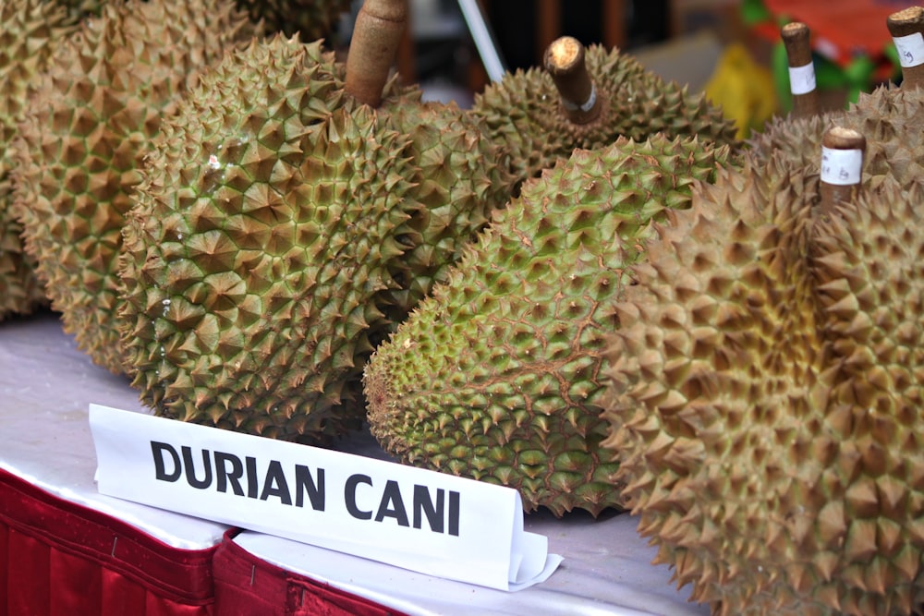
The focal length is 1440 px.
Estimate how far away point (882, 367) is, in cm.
70.4
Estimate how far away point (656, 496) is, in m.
0.721
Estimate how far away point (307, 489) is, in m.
0.818
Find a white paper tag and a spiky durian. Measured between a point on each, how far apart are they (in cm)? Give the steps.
White paper tag: pixel (322, 497), depth ≈ 81.5 cm
Spiky durian: pixel (313, 231), depth ≈ 87.3 cm
Difference in the image plane ≈ 15.5 cm
Depth difference = 87.3 − 81.5 = 5.8 cm
Straight-line distance = √(difference in the image plane² + depth difference²) = √(15.5² + 5.8²) = 16.5 cm
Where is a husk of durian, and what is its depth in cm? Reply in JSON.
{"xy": [530, 329], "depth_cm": 81.5}
